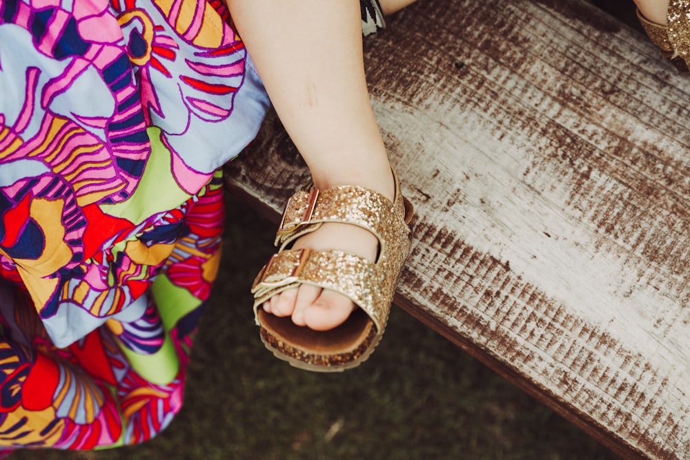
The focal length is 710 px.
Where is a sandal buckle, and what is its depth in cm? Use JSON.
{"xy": [284, 278], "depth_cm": 33.8}
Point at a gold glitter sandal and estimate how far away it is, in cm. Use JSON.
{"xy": [334, 275], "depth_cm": 33.2}
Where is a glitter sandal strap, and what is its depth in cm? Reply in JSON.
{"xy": [329, 278], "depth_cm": 33.2}
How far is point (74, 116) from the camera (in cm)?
31.1
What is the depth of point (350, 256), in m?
0.336
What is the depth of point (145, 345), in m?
0.476
